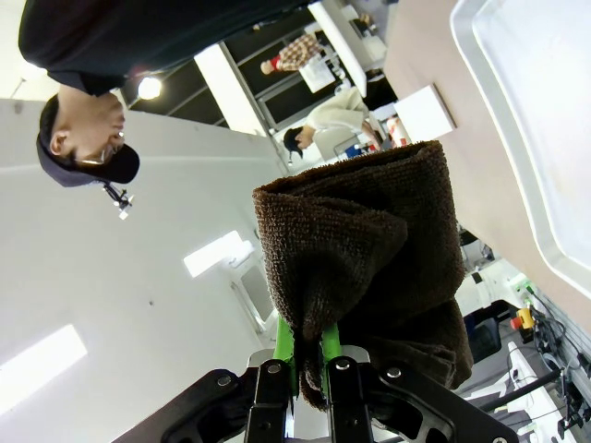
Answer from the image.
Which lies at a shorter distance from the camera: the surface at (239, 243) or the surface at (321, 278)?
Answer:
the surface at (321, 278)
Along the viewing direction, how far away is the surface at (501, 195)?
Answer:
~0.55 metres
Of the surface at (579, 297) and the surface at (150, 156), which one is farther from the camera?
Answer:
the surface at (150, 156)
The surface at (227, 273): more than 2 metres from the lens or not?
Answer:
yes
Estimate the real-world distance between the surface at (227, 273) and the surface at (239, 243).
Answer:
~0.45 metres
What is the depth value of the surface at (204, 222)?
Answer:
~3.06 metres
